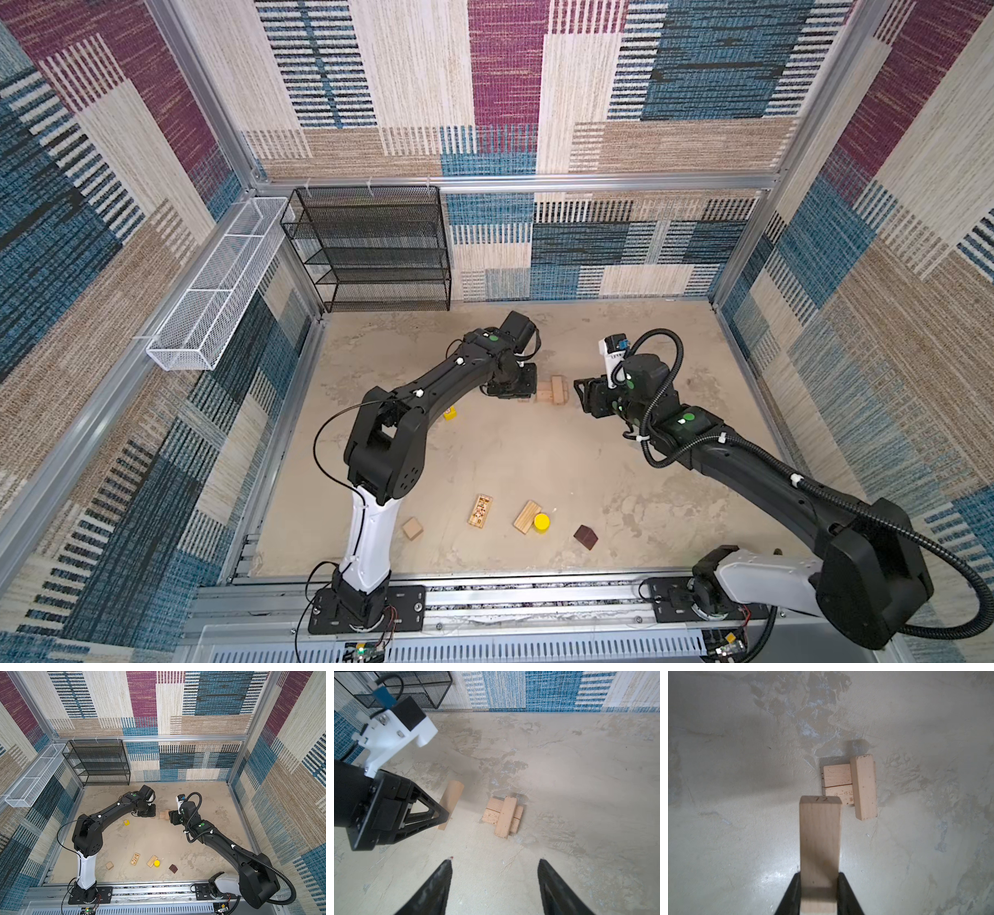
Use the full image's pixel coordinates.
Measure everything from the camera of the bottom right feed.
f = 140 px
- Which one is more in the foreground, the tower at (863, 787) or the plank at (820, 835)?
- the plank
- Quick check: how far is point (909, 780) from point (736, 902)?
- 289mm
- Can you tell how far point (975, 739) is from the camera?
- 285mm
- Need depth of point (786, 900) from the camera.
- 66mm
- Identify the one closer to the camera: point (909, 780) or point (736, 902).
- point (736, 902)
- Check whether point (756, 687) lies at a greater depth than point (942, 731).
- no
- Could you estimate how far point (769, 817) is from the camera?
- 163mm
